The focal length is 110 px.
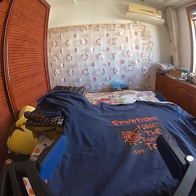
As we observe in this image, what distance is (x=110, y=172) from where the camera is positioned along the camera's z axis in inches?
8.03

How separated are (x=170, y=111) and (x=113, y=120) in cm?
30.8

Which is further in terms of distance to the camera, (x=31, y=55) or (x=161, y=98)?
(x=161, y=98)

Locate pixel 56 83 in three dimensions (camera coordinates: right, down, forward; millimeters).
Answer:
(-933, -329, 2240)

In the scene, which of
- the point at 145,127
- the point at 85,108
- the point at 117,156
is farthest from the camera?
the point at 85,108

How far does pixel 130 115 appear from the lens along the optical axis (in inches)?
17.73

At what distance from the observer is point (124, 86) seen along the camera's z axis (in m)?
2.19

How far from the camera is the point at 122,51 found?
203.0 cm

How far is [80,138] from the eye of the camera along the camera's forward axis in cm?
29.5

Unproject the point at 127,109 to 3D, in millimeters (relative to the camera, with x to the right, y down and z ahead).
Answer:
(148, 53, 512)

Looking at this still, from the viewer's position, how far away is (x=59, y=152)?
9.2 centimetres

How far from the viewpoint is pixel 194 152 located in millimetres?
188

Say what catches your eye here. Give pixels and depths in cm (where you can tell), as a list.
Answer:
- yellow plush toy [21,140]: 47.4 cm
- navy T-shirt [100,145]: 29.0 cm
- wooden wardrobe [1,76]

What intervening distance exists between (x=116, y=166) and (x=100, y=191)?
0.08 meters

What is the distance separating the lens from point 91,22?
1807mm

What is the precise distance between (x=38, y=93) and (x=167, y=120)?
1174mm

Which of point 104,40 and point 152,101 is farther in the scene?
point 104,40

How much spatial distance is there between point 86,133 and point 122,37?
2161 millimetres
